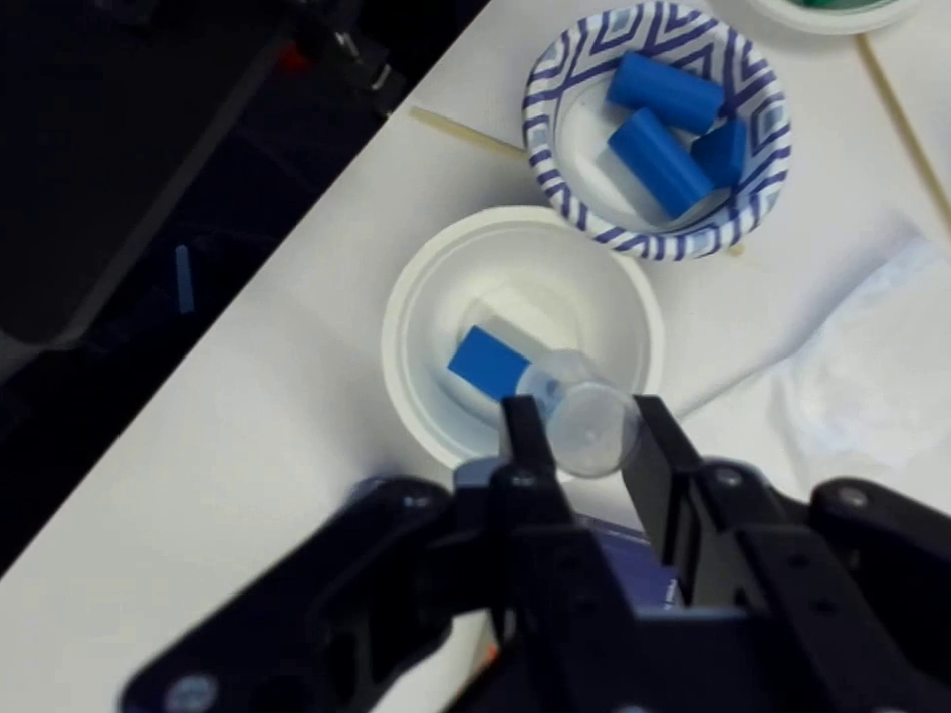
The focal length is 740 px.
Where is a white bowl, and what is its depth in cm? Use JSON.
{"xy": [427, 322], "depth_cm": 45.9}
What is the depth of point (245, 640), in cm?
8.9
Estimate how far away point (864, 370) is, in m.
0.445
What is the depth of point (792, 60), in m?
0.446
